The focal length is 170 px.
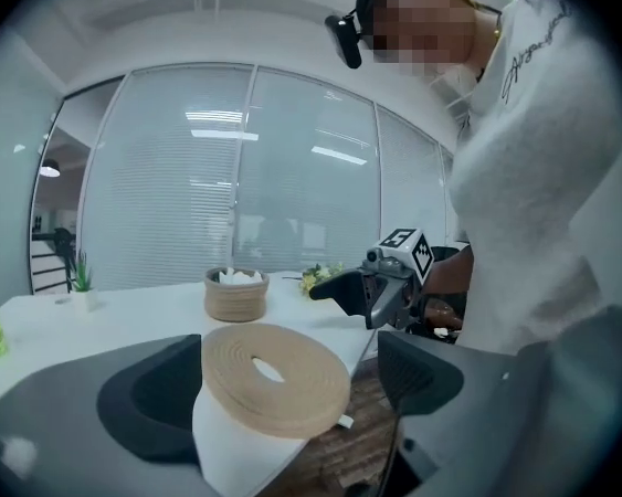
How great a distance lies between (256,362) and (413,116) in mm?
2498

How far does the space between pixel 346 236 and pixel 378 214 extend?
35.8 centimetres

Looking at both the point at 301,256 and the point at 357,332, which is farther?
the point at 301,256

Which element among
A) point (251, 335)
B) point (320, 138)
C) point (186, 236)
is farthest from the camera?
point (320, 138)

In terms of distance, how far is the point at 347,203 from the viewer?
1177 millimetres

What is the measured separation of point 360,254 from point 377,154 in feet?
2.860

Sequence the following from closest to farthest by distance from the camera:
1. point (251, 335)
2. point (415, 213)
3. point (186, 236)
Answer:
point (251, 335), point (186, 236), point (415, 213)

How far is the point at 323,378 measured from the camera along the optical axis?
0.169 m

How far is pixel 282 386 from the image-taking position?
0.496 ft

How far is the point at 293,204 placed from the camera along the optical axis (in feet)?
3.385

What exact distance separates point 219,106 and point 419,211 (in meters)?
1.884

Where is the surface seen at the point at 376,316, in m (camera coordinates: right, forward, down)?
(0.072, 0.169, 0.074)

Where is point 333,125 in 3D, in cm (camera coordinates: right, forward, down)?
(18.2, 112.3, -95.0)

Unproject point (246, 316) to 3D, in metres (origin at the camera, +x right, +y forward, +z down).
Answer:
(-0.133, 0.317, 0.143)

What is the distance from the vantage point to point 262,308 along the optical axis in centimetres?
35.0

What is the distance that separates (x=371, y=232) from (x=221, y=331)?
1236mm

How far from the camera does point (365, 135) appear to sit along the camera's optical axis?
1.233 metres

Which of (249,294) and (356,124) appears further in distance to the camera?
(356,124)

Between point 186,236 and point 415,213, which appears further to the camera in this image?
point 415,213

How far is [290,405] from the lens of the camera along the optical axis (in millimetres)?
122

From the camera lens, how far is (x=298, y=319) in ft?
1.246

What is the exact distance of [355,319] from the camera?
1.315 feet

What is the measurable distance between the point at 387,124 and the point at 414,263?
5.739 feet
